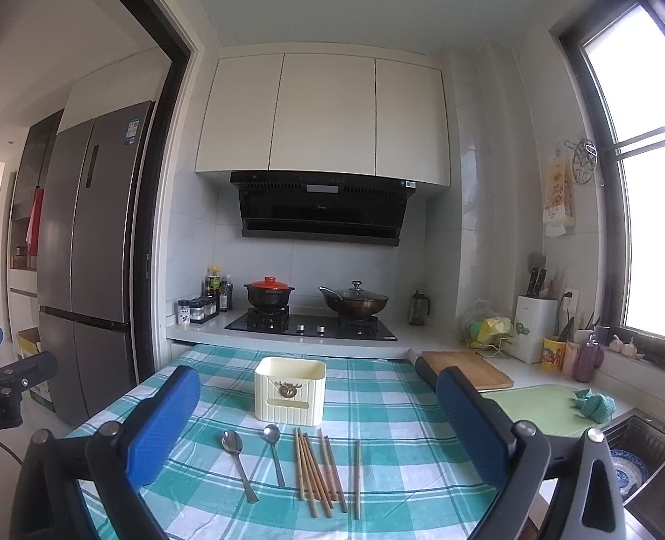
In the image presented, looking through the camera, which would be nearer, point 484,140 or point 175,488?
point 175,488

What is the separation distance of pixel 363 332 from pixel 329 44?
1545 mm

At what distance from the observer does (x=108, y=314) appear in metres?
0.992

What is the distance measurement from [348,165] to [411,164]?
0.300 metres

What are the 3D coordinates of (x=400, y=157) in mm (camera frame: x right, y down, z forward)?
(326, -532, 1262)

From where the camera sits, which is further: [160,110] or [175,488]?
[160,110]

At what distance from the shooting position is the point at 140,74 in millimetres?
981

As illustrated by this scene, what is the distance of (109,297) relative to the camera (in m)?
0.990

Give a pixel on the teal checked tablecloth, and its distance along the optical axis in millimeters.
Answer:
[382,431], 579 millimeters

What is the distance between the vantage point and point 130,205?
0.982m

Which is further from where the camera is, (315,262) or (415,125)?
(315,262)

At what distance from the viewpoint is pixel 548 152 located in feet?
2.975

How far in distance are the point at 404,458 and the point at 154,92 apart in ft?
5.461

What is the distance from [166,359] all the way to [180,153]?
0.896m

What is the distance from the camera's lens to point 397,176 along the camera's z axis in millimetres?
1265

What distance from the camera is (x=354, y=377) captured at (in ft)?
2.940

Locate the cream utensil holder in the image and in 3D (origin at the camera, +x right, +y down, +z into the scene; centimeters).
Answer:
(289, 395), at (-9.3, 27.6, 58.3)

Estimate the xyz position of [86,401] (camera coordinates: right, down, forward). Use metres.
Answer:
(-1.330, 0.703, 0.996)

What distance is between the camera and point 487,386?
650 millimetres
